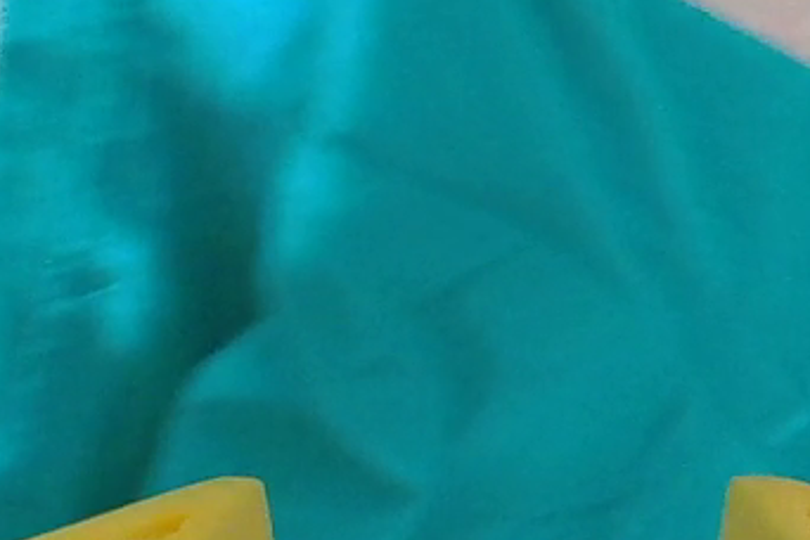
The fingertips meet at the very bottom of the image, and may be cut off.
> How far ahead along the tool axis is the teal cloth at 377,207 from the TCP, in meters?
0.091
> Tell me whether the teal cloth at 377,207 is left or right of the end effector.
left
